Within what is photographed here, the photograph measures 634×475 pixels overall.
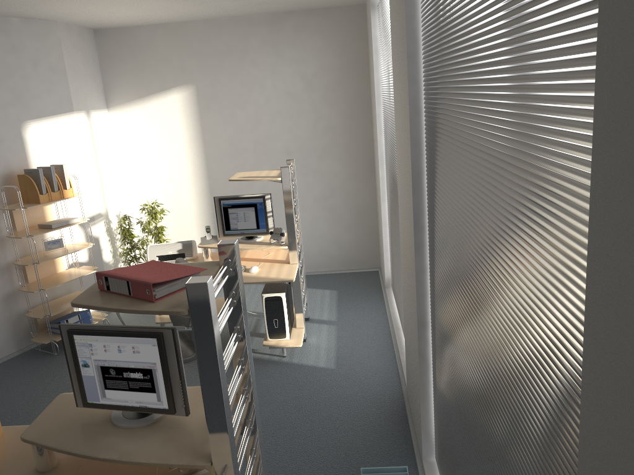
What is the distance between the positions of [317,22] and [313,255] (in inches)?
104

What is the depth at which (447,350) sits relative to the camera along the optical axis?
2395mm

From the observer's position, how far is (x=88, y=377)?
7.30ft

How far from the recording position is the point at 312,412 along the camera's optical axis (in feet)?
12.4

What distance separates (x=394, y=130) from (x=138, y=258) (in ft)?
10.9

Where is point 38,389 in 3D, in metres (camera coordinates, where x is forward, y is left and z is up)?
(4.42, 2.24, -1.22)

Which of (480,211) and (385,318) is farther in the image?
(385,318)

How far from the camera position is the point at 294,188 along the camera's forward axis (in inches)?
196

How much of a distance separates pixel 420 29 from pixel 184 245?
3198 millimetres

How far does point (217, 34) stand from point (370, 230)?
110 inches

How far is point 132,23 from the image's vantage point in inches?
229

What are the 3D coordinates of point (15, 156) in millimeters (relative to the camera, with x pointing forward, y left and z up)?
(4999, 2743, 741)

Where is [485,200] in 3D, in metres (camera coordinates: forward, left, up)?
(1.54, -0.47, 0.10)

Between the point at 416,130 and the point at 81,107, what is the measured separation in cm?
425

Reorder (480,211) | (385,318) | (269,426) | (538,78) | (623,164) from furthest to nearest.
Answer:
1. (385,318)
2. (269,426)
3. (480,211)
4. (538,78)
5. (623,164)

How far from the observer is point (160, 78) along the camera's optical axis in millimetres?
6148

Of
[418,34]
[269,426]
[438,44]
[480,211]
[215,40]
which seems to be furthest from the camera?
[215,40]

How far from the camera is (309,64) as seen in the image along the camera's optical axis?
19.8 feet

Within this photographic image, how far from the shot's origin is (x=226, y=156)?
20.8 feet

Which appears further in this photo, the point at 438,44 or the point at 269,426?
the point at 269,426

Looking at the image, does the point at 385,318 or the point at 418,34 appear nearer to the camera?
the point at 418,34

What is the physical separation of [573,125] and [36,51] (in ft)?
17.8

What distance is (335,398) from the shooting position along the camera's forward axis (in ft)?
12.9
